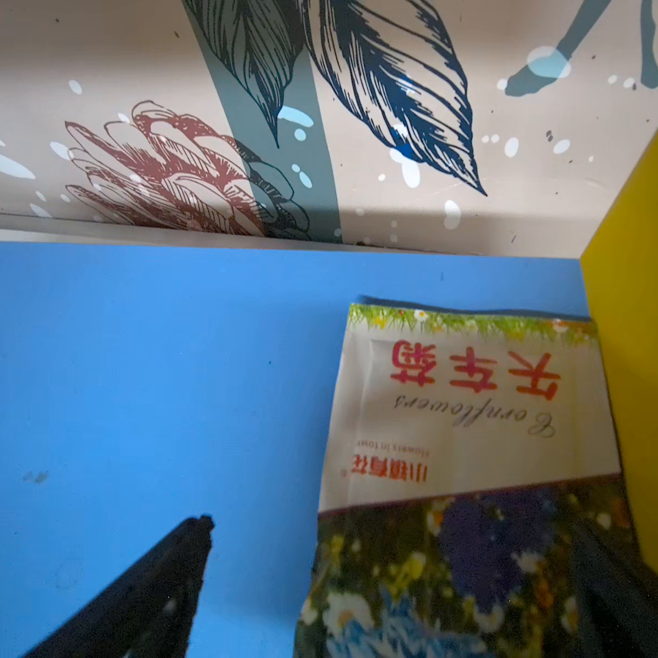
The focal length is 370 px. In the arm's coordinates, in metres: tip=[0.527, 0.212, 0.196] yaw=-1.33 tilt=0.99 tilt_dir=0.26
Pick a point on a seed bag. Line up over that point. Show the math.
Seed bag: at (471, 411)
Going straight down, the gripper lands at: (389, 539)
Error right in the picture ≈ 0.031 m
Error up in the picture ≈ 0.040 m
Picture right, in the arm's axes = (cos(yaw), sin(yaw)) = (cos(-1.33), sin(-1.33)) = (0.238, -0.971)
Picture up, in the arm's axes = (-sin(yaw), cos(yaw)) = (0.971, 0.238)
Move = error right * picture right + error up * picture up = 0.031 * (0.238, -0.971) + 0.040 * (0.971, 0.238) = (0.046, -0.021) m
New position = tip + move = (0.527, 0.212) + (0.046, -0.021) = (0.573, 0.191) m
Length of the move = sqrt(0.046^2 + (-0.021)^2) = 0.051 m
Lined up to begin with (within 0.02 m)? 0.051 >= 0.02, so no
